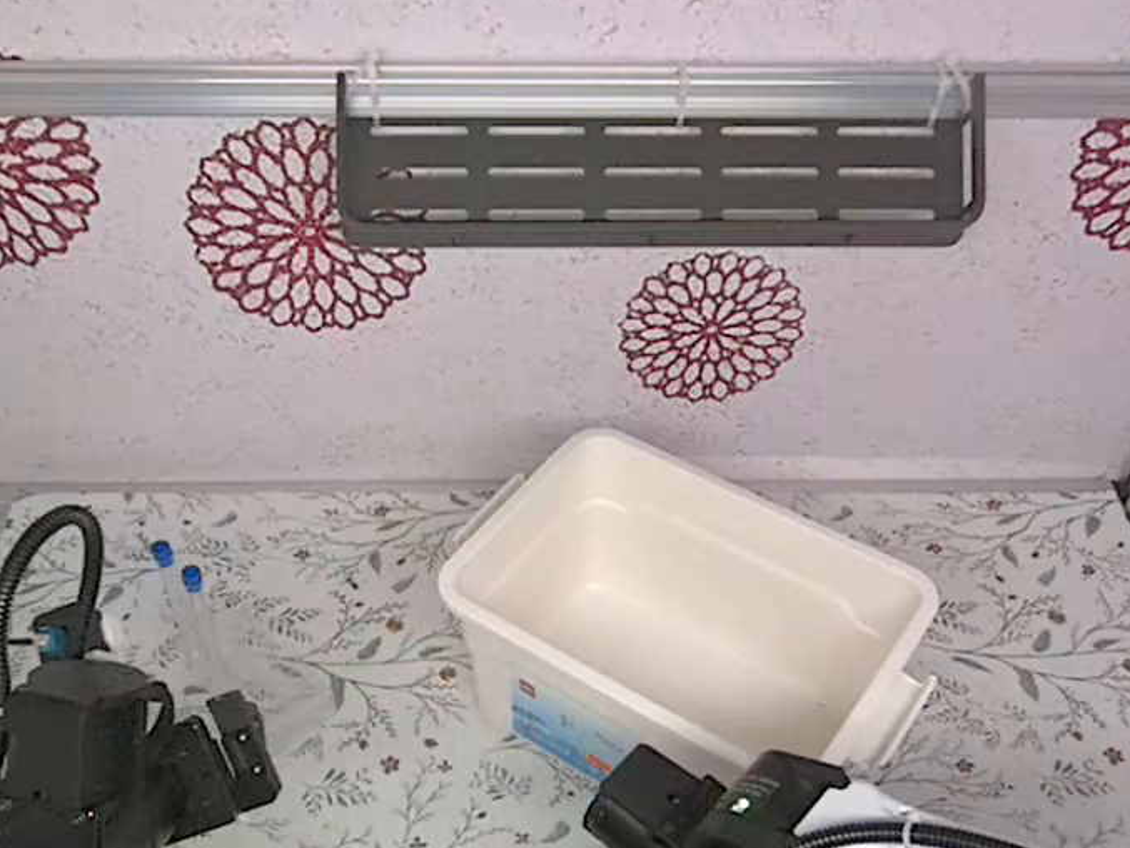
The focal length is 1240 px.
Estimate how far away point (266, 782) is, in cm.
72.3
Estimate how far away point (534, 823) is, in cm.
100.4
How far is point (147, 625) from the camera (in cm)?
113.3
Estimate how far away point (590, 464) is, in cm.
104.9
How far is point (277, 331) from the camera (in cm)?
114.0
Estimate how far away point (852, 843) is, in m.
0.58
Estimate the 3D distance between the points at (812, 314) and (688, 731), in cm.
48.2
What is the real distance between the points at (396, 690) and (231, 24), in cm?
54.4
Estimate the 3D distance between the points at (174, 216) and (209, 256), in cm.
5.0
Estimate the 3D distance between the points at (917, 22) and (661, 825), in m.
0.65
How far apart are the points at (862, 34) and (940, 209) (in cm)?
14.3
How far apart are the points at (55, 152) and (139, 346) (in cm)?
19.5
